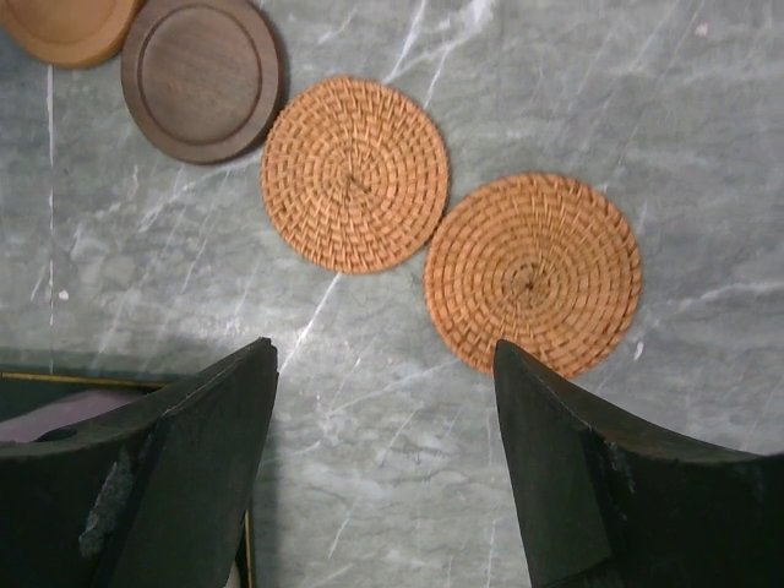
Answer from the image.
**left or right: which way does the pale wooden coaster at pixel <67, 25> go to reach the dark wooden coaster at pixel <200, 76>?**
right

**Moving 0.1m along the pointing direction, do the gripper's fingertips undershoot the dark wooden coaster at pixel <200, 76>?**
yes

